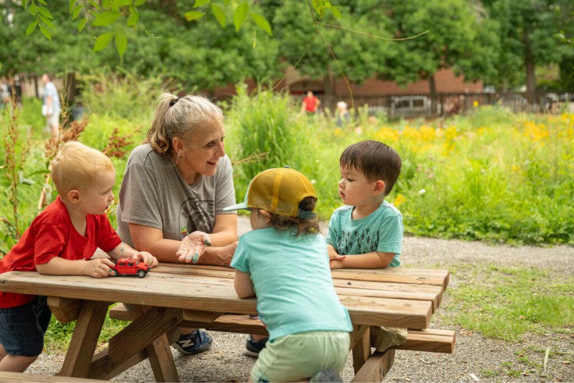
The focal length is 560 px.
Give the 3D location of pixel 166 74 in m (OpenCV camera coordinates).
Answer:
(-3.78, -3.68, 17.67)

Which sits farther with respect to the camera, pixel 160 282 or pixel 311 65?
pixel 311 65

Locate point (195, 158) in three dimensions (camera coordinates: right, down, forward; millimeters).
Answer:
(-439, -159, 2709)

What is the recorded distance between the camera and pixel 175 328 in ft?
10.8

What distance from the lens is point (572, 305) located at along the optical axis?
13.7ft

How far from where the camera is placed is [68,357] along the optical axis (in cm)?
248

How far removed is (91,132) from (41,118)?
10229 millimetres

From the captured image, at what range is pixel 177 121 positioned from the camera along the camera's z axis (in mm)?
2686

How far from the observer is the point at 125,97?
13211mm

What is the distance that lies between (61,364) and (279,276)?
2157mm

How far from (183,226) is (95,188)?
0.57 meters

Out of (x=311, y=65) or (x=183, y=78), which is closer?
(x=183, y=78)

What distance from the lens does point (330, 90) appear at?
26.3m

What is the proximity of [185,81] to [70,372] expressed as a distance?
70.0 feet

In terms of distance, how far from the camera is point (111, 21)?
5.82 ft

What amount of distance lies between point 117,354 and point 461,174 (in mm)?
5611

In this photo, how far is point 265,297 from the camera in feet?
6.63

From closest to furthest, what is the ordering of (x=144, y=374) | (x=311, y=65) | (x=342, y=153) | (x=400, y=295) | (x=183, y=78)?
(x=400, y=295) < (x=342, y=153) < (x=144, y=374) < (x=183, y=78) < (x=311, y=65)

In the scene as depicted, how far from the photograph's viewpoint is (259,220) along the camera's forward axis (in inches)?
83.9

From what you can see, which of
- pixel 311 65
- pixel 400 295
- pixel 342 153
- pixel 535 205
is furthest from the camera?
pixel 311 65

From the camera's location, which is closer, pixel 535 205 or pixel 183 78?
pixel 535 205

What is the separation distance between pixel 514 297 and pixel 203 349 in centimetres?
248

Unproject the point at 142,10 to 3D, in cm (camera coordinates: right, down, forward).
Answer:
(-588, -735, 2289)
